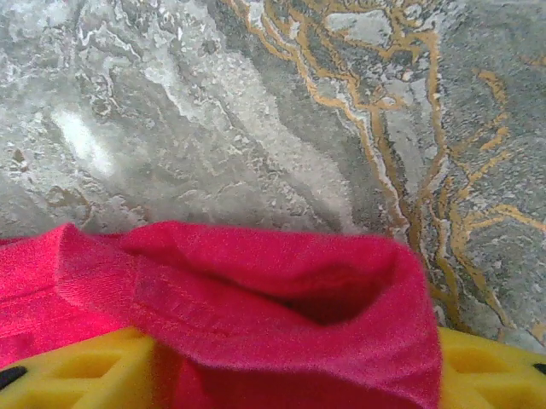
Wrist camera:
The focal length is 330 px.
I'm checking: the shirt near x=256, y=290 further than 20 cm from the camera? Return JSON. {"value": false}
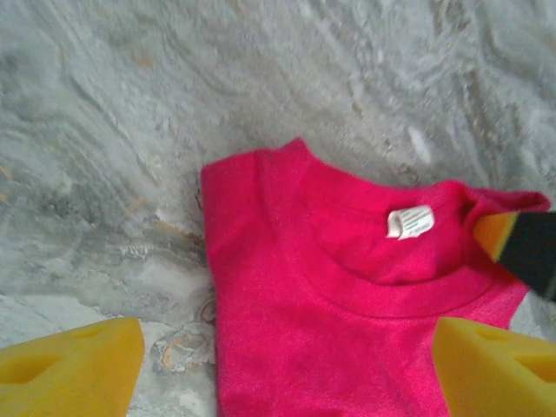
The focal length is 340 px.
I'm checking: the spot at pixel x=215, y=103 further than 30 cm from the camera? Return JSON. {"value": false}
